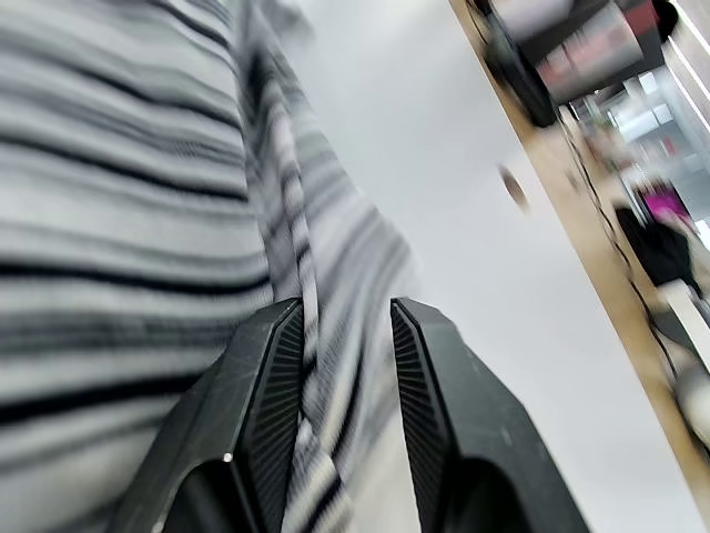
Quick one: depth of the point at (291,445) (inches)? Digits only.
3.1
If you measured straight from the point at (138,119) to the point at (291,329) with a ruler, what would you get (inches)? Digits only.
2.9
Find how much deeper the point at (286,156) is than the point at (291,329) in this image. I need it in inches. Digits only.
1.4
